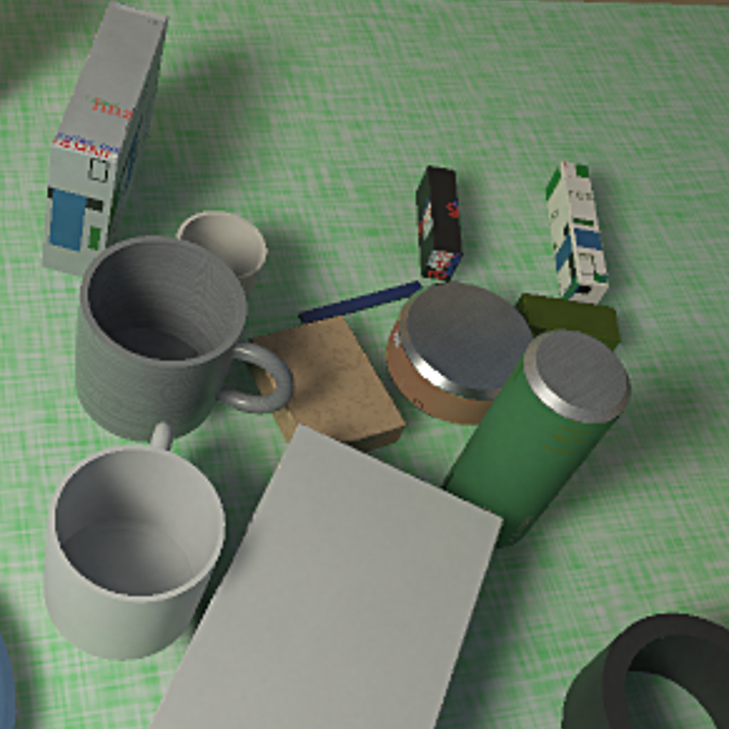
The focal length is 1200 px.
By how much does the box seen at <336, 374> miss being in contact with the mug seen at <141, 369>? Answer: 8 mm
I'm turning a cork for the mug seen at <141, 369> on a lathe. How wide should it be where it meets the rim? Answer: 77 mm
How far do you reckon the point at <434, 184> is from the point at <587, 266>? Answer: 110 mm
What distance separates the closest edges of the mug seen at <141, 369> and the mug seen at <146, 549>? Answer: 15 mm
